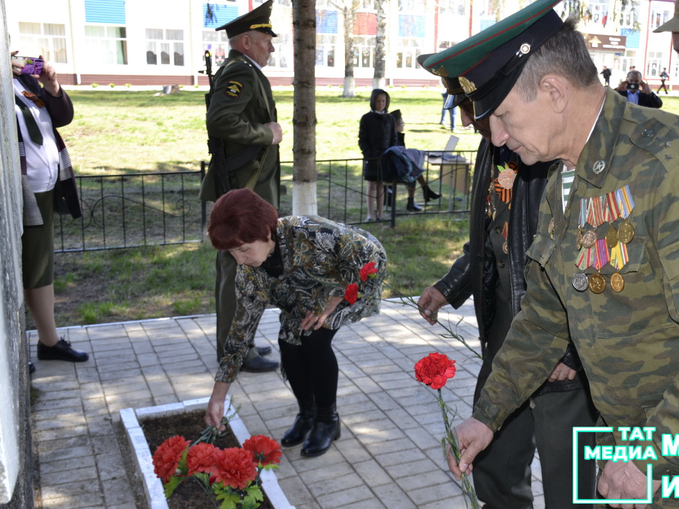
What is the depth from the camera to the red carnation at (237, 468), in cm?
286.9
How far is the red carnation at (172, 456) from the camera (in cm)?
289.5
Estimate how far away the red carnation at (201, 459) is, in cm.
288.1
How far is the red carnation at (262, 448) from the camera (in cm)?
316.6
